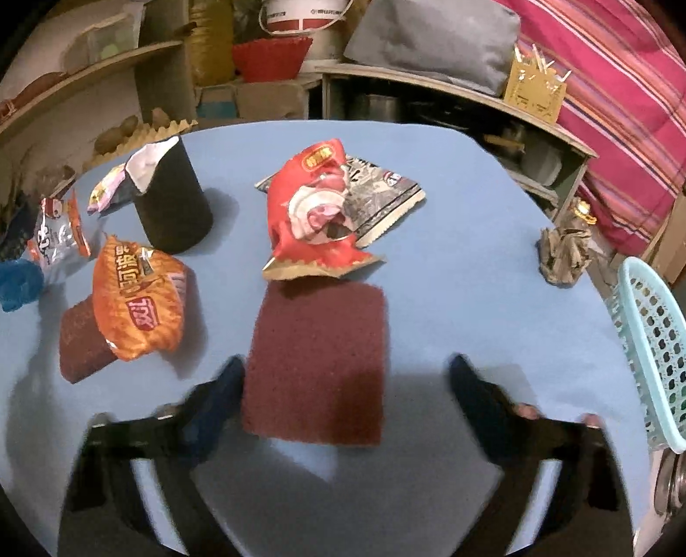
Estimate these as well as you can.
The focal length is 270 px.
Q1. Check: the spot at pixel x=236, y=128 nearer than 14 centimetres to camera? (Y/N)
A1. N

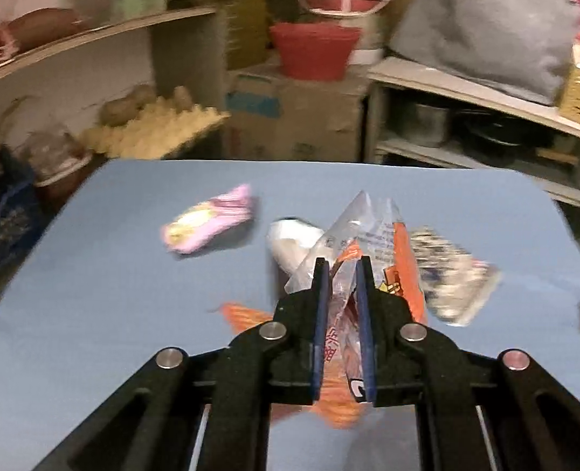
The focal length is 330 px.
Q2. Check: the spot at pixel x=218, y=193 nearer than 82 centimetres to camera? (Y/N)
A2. Y

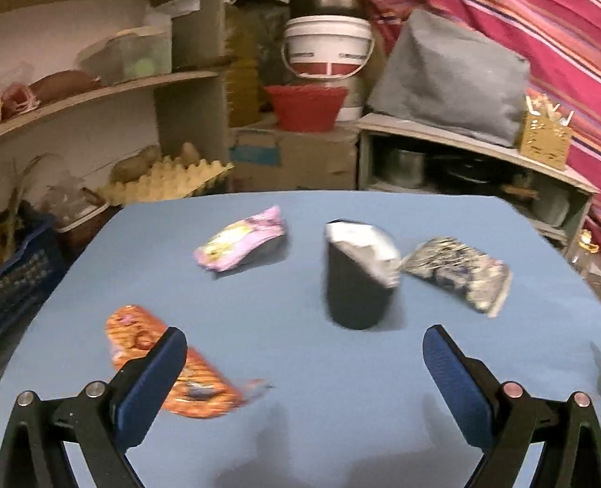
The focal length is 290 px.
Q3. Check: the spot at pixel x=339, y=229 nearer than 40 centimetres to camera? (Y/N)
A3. Y

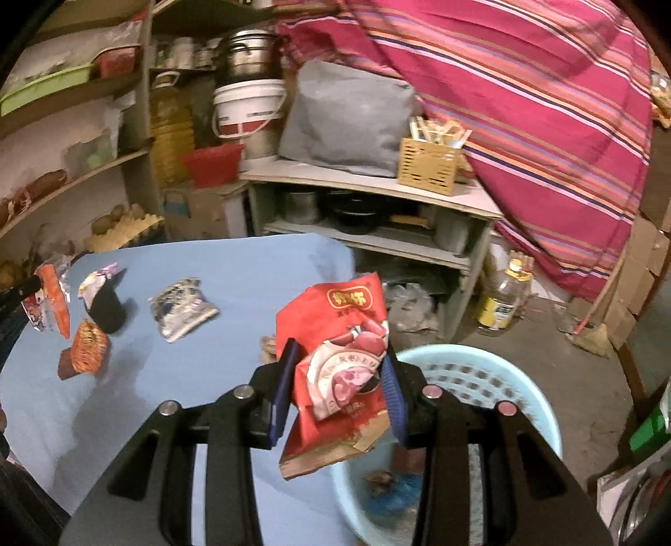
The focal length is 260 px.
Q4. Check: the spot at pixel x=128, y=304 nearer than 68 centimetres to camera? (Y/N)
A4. Y

